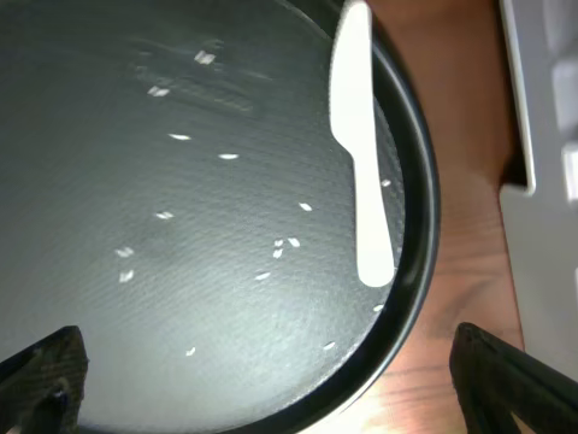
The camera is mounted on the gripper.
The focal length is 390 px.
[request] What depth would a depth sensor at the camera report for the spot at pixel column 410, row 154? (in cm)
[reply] 24.4 centimetres
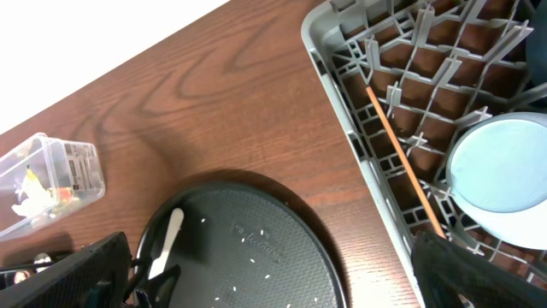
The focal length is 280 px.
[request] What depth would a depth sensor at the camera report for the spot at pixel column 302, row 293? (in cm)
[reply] 37.9 centimetres
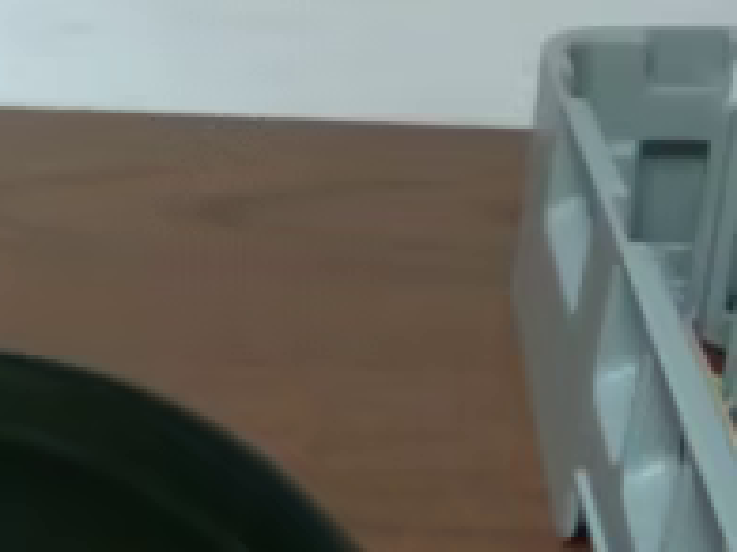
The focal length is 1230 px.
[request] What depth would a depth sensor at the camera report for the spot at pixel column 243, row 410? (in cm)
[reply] 41.3 centimetres
